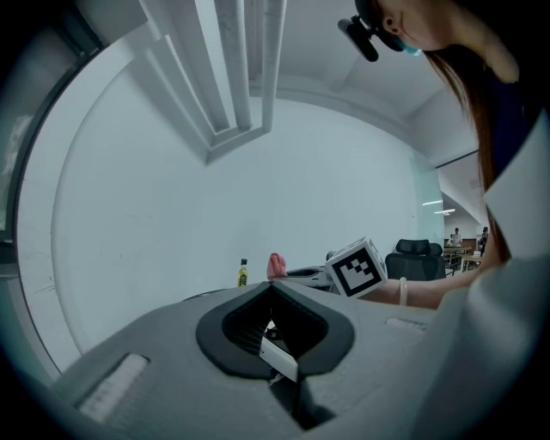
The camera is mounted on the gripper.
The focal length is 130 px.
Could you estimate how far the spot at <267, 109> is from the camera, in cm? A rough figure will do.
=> Maybe 87 cm.
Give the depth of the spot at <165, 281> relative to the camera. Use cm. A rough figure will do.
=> 63 cm from the camera.
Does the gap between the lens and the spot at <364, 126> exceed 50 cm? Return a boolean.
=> true
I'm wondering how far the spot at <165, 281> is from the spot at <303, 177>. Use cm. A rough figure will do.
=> I'd say 128 cm.
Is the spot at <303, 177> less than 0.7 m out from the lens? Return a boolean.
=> false
